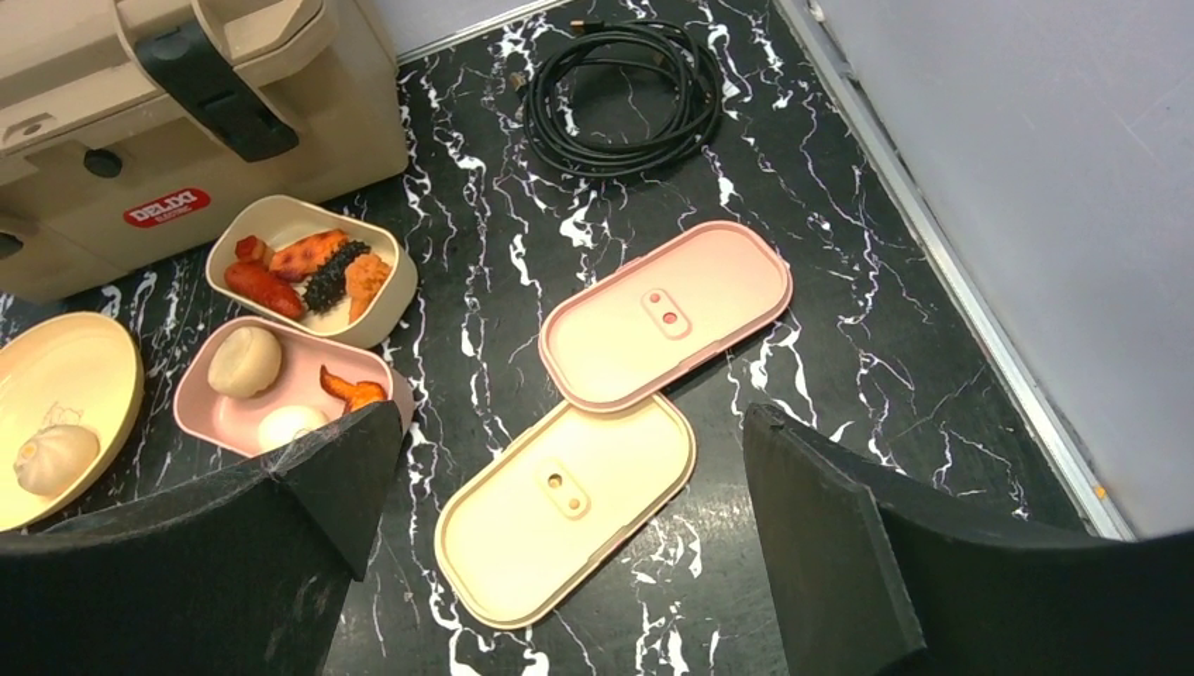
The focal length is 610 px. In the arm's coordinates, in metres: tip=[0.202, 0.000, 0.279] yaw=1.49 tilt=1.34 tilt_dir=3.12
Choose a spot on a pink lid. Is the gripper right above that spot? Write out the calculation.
Pink lid: pixel (703, 292)
Going straight down, the gripper lands at: (686, 557)
Gap right in the image ≈ 0.027 m
Gap up in the image ≈ 0.184 m
Image right, in the arm's axes = (cos(yaw), sin(yaw)) = (cos(1.49), sin(1.49)) = (0.081, 0.997)
Image up, in the arm's axes = (-sin(yaw), cos(yaw)) = (-0.997, 0.081)
Move = gap right * image right + gap up * image up = 0.027 * (0.081, 0.997) + 0.184 * (-0.997, 0.081) = (-0.181, 0.042) m
Target = tip + move = (0.202, 0.000) + (-0.181, 0.042) = (0.021, 0.042) m
Distance to move = sqrt((-0.181)^2 + 0.042^2) = 0.186 m
Lined up (within 0.02 m)? 0.186 >= 0.02, so no
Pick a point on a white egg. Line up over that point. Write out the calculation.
White egg: pixel (287, 416)
Going straight down, the gripper lands at: (686, 557)
Gap right in the image ≈ -0.276 m
Gap up in the image ≈ 0.101 m
Image right, in the arm's axes = (cos(yaw), sin(yaw)) = (cos(1.49), sin(1.49)) = (0.081, 0.997)
Image up, in the arm's axes = (-sin(yaw), cos(yaw)) = (-0.997, 0.081)
Move = gap right * image right + gap up * image up = -0.276 * (0.081, 0.997) + 0.101 * (-0.997, 0.081) = (-0.123, -0.267) m
Target = tip + move = (0.202, 0.000) + (-0.123, -0.267) = (0.079, -0.267) m
Distance to move = sqrt((-0.123)^2 + (-0.267)^2) = 0.294 m
Lined up to begin with (within 0.02 m)? 0.294 >= 0.02, so no
